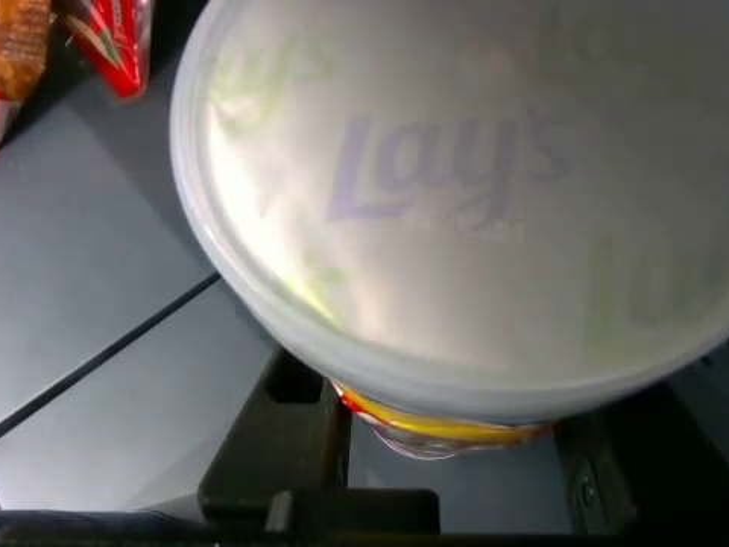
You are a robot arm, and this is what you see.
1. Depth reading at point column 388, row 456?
0.234 m
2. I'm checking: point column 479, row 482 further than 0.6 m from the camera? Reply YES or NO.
NO
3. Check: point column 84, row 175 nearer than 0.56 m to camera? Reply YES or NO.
YES
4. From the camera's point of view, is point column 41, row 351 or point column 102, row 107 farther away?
point column 102, row 107
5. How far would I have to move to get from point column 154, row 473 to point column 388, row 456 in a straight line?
0.113 m
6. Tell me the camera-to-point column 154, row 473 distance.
0.248 m
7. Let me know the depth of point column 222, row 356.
0.273 m
